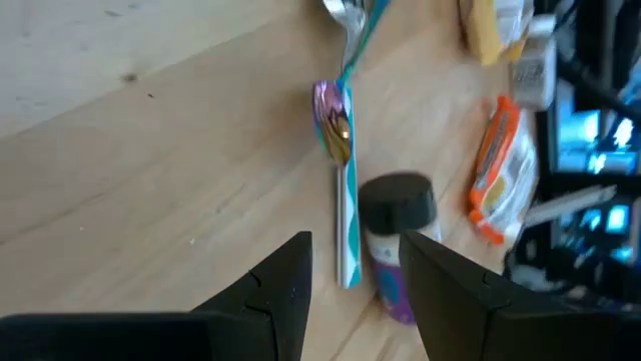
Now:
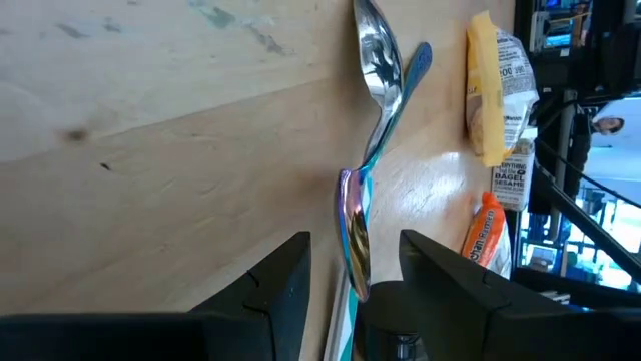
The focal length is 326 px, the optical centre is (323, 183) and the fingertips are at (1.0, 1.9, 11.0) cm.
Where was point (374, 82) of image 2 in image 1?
[335, 5]
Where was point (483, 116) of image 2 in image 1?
[475, 16]
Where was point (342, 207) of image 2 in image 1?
[318, 109]
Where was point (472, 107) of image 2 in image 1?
[465, 10]
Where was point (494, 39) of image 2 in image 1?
out of view
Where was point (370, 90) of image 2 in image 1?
[332, 13]
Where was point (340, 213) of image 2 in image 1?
[319, 113]
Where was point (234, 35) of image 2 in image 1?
out of view
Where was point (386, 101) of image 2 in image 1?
[349, 21]
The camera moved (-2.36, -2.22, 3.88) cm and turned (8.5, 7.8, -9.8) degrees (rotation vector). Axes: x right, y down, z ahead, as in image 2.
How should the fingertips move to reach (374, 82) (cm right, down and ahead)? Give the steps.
In image 1: (335, 5)
Lens distortion: small
Corrected for the turn = (335, 5) rotated by (-8.5, -7.8, 9.8) degrees = (316, 64)
Parallax in x = 316 - 374 = -58 px
Pixels from centre = 316 - 323 = -7 px
Depth = (focal length * move right - pixels from centre * move ahead) / parallax = (326 * (-2.36) - (-7) * 3.88) / (-58) = (-769.36 - (-27.16)) / (-58) = -742.2 / (-58) = 12.8 cm
Right of the camera = (x - centre x) * depth / focal length = (374 - 323) * 12.8 / 326 = 2.0 cm
Down from the camera = (y - centre y) * depth / focal length = (82 - 183) * 12.8 / 326 = -4.0 cm
Offset = (right, down, depth) - fingertips = (2.0, -4.0, 12.8) - (1.0, 1.9, 11.0) = (1.0, -5.9, 1.8) cm
Between the fingers? no
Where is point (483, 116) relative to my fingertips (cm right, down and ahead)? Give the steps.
In image 1: (475, 16)
Lens distortion: small
Corrected for the turn = (475, 16) rotated by (-8.5, -7.8, 9.8) degrees = (437, 101)
Parallax in x = 437 - 483 = -46 px
Pixels from centre = 437 - 323 = 114 px
Depth = (focal length * move right - pixels from centre * move ahead) / parallax = (326 * (-2.36) - 114 * 3.88) / (-46) = (-769.36 - 442.32) / (-46) = -1211.68 / (-46) = 26.3 cm
Right of the camera ~ 13.1 cm
Down from the camera ~ -5.5 cm
Offset = (right, down, depth) - fingertips = (13.1, -5.5, 26.3) - (1.0, 1.9, 11.0) = (12.1, -7.4, 15.3) cm
Between the fingers? no
